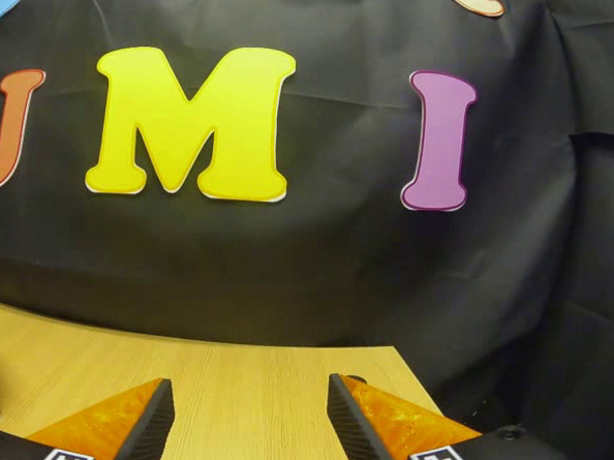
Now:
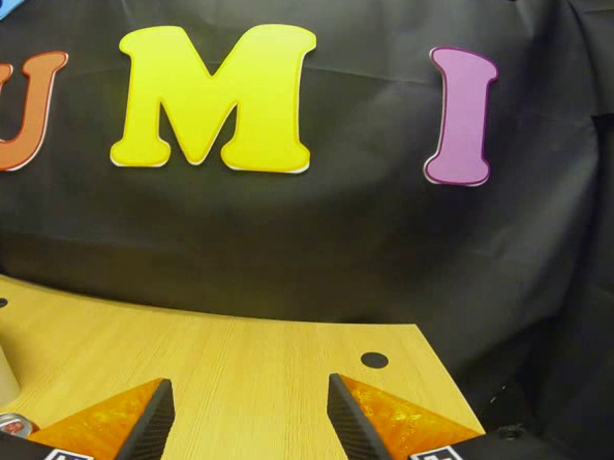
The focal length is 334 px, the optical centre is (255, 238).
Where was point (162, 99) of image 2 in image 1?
[139, 124]
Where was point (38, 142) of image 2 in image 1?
[14, 162]
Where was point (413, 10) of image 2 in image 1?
[395, 32]
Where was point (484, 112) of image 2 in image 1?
[462, 136]
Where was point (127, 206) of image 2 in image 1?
[103, 231]
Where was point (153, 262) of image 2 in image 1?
[129, 287]
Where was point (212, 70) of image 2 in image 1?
[190, 95]
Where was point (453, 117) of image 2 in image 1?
[431, 142]
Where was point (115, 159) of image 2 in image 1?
[90, 185]
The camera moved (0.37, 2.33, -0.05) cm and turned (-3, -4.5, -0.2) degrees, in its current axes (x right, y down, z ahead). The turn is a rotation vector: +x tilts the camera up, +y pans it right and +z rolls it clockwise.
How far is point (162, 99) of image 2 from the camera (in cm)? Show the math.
In image 1: (139, 124)
Lens distortion: too large to triangulate
Estimated depth: about 52.4 cm
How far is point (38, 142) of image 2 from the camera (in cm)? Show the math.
In image 1: (14, 162)
Lens distortion: too large to triangulate
Estimated depth: about 57.7 cm
